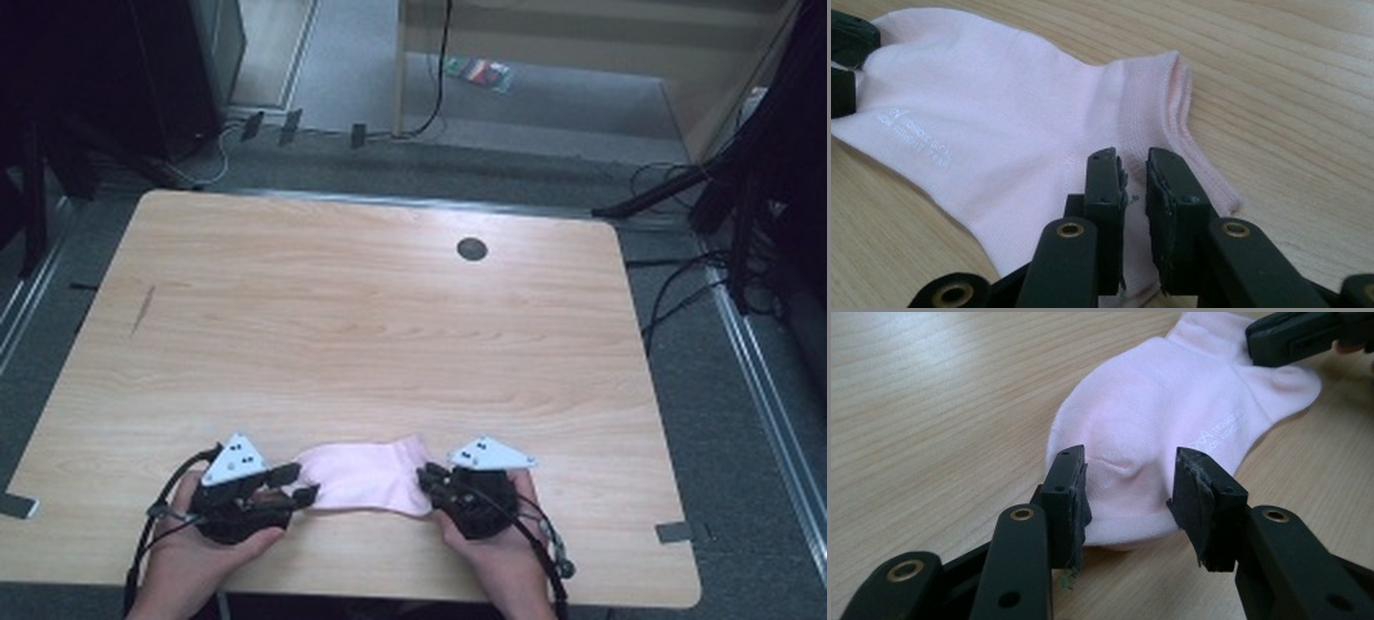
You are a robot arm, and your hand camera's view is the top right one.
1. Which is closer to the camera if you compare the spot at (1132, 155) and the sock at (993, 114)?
spot at (1132, 155)
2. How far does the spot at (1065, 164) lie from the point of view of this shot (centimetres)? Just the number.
10.2
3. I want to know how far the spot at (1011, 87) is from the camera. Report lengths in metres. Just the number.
0.130
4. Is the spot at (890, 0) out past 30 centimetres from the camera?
no
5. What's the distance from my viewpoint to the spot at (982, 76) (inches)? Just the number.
5.3
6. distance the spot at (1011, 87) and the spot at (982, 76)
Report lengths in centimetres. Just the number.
1.5
